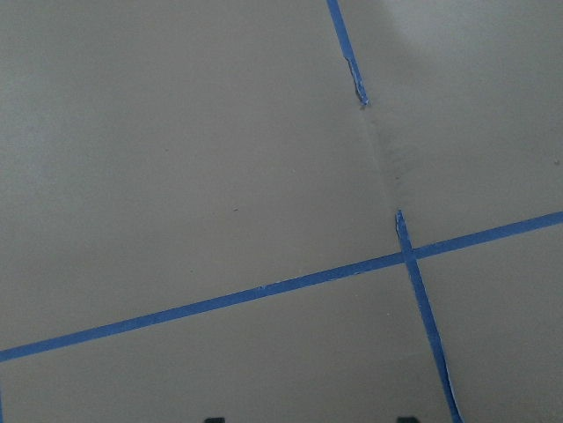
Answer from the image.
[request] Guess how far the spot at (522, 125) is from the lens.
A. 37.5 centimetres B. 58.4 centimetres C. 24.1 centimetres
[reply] A. 37.5 centimetres
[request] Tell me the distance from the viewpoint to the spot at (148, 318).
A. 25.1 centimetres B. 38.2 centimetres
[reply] B. 38.2 centimetres
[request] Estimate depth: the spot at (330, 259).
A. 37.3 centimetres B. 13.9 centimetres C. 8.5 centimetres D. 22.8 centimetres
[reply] A. 37.3 centimetres
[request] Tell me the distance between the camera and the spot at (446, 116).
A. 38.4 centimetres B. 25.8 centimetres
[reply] A. 38.4 centimetres
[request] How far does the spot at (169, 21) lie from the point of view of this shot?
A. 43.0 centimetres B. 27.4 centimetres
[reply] A. 43.0 centimetres
